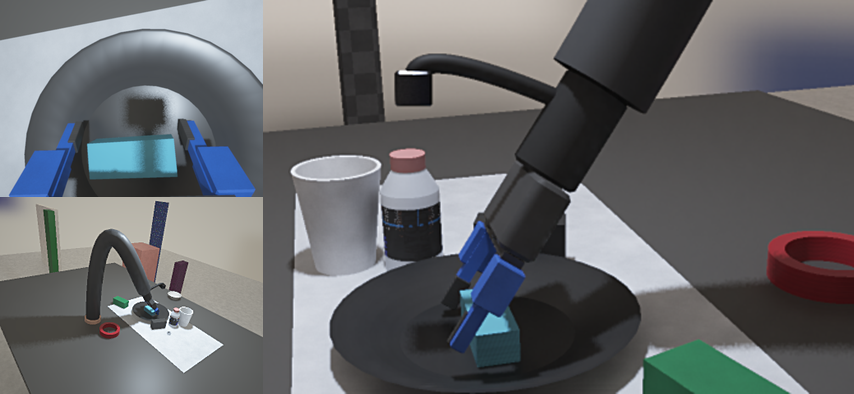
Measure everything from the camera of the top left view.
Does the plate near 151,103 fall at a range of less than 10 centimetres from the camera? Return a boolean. False
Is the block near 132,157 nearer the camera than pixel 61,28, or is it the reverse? The block near 132,157.
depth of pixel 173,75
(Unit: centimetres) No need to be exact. About 16 centimetres.
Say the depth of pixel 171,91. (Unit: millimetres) About 166 millimetres.
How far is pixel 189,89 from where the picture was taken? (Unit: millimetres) About 160 millimetres.
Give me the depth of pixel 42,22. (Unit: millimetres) About 196 millimetres.
